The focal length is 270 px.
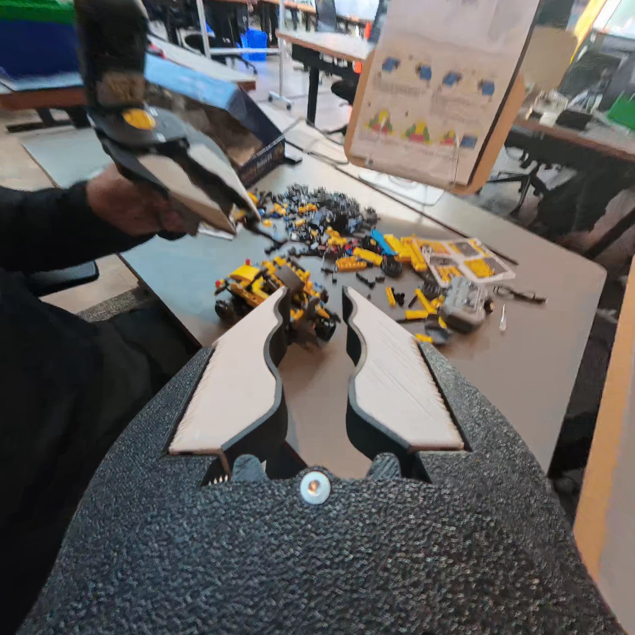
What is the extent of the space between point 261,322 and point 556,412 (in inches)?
17.73

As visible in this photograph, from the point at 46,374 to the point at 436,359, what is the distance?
0.328 meters

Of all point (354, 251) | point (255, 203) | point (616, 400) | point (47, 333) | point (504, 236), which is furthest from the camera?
point (504, 236)

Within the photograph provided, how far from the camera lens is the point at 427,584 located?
0.040 m

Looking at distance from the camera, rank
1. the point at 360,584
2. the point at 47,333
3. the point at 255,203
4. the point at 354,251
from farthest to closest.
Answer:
the point at 255,203, the point at 354,251, the point at 47,333, the point at 360,584

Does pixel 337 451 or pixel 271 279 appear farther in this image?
pixel 271 279

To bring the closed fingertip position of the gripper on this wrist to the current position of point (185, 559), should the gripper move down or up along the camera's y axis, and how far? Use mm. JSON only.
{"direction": "down", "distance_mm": 53}

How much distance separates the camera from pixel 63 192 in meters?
0.290

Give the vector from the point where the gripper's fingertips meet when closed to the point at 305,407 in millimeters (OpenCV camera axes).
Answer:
(-14, 125, 175)

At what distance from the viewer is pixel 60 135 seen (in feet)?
2.243

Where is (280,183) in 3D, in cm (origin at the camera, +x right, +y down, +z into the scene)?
(-9.2, -33.6, 66.8)

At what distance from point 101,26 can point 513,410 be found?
557mm

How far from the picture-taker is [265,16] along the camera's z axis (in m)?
3.913

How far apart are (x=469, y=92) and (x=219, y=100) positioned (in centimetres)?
51.2

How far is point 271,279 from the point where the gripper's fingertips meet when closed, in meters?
0.189

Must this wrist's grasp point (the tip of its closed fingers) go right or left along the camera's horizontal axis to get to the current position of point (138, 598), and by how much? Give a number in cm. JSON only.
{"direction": "left", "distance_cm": 2.6}

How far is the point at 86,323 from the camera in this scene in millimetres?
348

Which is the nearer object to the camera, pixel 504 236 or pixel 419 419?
pixel 419 419

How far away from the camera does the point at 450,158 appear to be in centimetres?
60.2

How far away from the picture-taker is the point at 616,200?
101.71 inches

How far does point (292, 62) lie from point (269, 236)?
6.221 m

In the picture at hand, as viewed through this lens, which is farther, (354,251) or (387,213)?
(387,213)

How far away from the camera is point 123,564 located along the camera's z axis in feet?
0.138

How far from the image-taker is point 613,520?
218 millimetres

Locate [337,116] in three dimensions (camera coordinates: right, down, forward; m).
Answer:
(0.239, -2.400, 3.182)

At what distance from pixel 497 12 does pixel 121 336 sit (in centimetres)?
92.4

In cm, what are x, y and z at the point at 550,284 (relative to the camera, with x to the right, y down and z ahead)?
(47.3, -6.6, 53.9)
